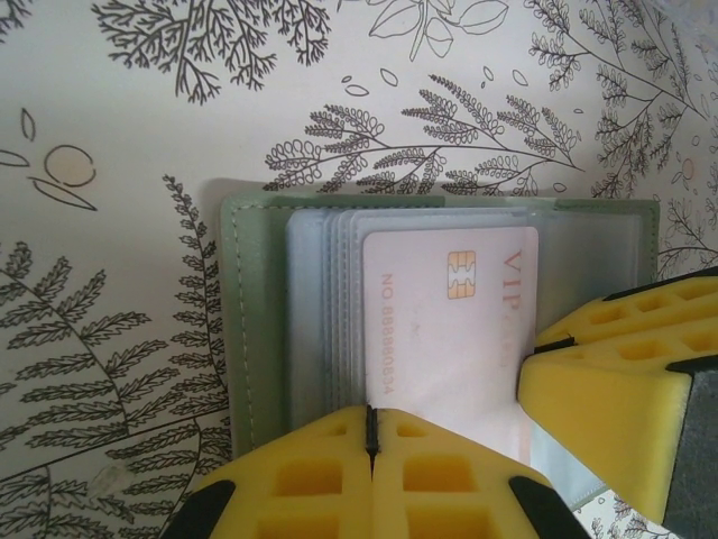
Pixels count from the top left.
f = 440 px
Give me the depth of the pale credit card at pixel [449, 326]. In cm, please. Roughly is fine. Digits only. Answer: 10
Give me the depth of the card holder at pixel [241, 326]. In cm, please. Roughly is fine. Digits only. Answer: 9
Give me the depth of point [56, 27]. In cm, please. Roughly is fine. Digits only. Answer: 7
